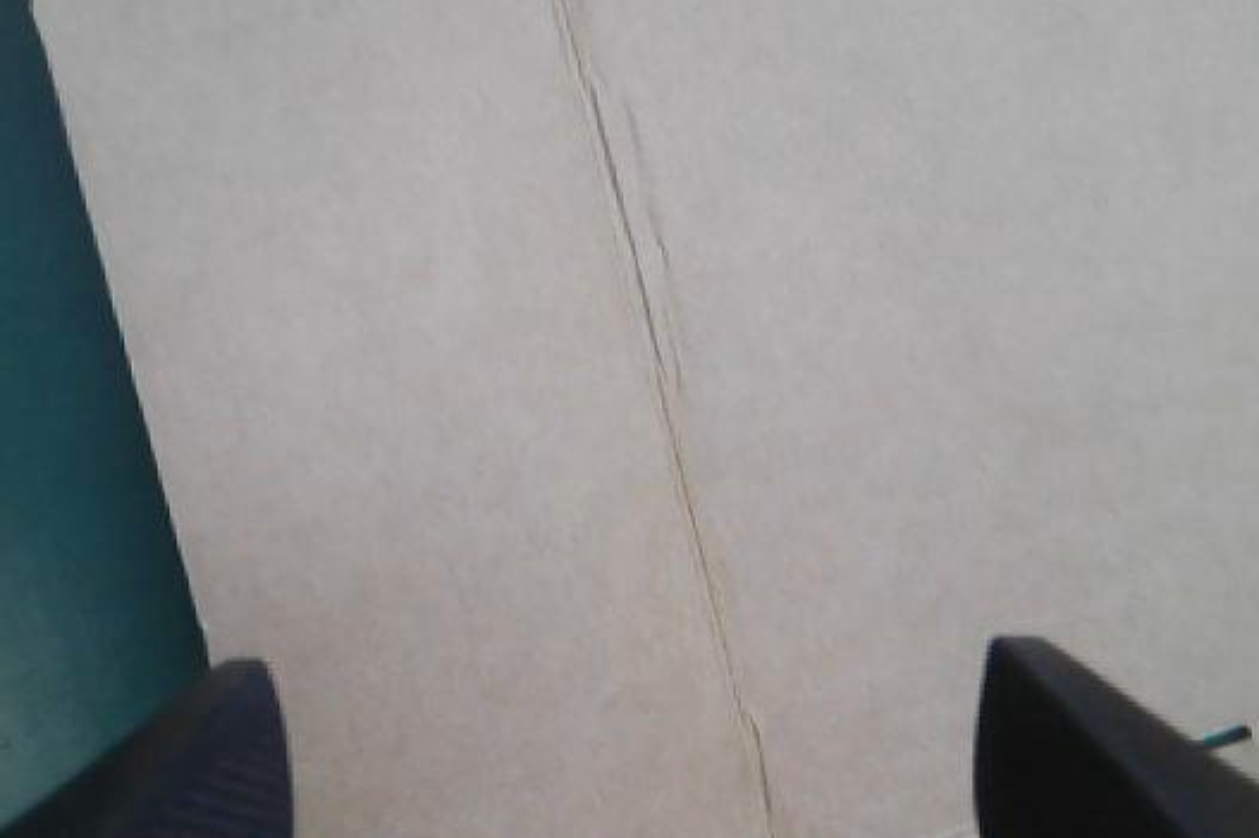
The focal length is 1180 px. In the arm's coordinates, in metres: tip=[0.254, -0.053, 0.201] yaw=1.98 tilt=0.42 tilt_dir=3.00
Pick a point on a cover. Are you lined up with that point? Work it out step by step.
Cover: at (381, 438)
Going straight down, the gripper lands at: (490, 574)
Gap right in the picture: about -0.021 m
Gap up in the picture: about 0.029 m
Picture right, in the arm's axes = (cos(yaw), sin(yaw)) = (cos(1.98), sin(1.98)) = (-0.398, 0.917)
Picture up, in the arm's axes = (-sin(yaw), cos(yaw)) = (-0.917, -0.398)
Move = gap right * picture right + gap up * picture up = -0.021 * (-0.398, 0.917) + 0.029 * (-0.917, -0.398) = (-0.018, -0.031) m
Goal = tip + move = (0.254, -0.053) + (-0.018, -0.031) = (0.236, -0.084) m
Length of the move = sqrt((-0.018)^2 + (-0.031)^2) = 0.036 m
Lined up (within 0.02 m)? 0.036 >= 0.02, so no
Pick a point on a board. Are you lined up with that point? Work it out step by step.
Board: at (392, 390)
Going straight down, the gripper lands at: (490, 574)
Gap right in the picture: about -0.018 m
Gap up in the picture: about 0.038 m
Picture right, in the arm's axes = (cos(yaw), sin(yaw)) = (cos(1.98), sin(1.98)) = (-0.398, 0.917)
Picture up, in the arm's axes = (-sin(yaw), cos(yaw)) = (-0.917, -0.398)
Move = gap right * picture right + gap up * picture up = -0.018 * (-0.398, 0.917) + 0.038 * (-0.917, -0.398) = (-0.028, -0.032) m
Goal = tip + move = (0.254, -0.053) + (-0.028, -0.032) = (0.226, -0.085) m
Length of the move = sqrt((-0.028)^2 + (-0.032)^2) = 0.043 m
Lined up (within 0.02 m)? 0.043 >= 0.02, so no
